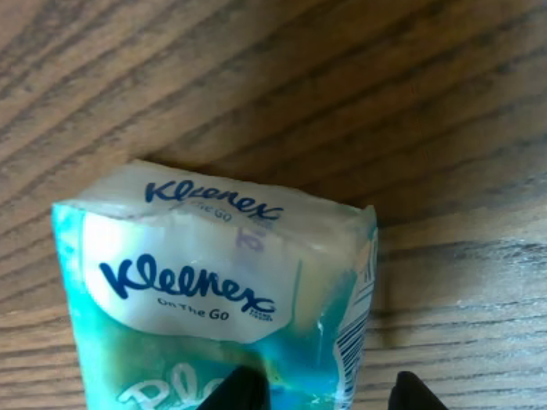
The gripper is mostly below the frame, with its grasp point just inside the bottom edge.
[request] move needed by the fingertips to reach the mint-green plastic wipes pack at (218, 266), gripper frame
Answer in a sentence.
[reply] Move the gripper 1.7 cm left, 3.3 cm up and 0.3 cm back.
